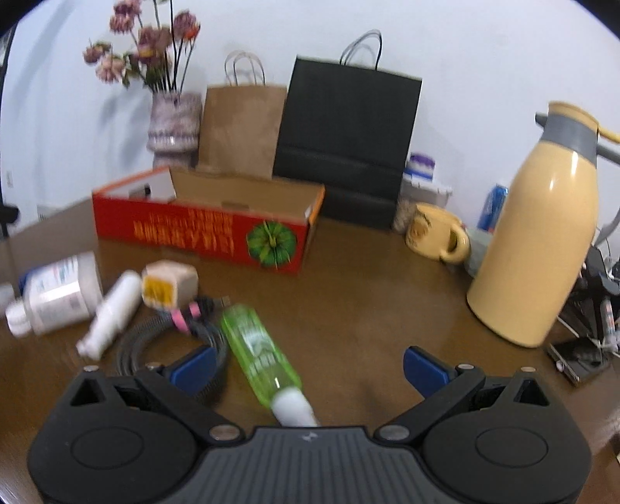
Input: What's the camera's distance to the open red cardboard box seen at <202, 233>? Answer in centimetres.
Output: Approximately 33 centimetres.
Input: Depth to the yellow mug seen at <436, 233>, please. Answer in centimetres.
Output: Approximately 47 centimetres.
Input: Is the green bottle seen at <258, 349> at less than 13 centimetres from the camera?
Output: No.
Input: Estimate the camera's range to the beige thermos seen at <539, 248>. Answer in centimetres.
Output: Approximately 25 centimetres.
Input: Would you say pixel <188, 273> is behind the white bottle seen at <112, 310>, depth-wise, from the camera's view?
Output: Yes.
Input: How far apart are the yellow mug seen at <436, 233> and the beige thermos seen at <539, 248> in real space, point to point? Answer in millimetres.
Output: Approximately 229 millimetres.
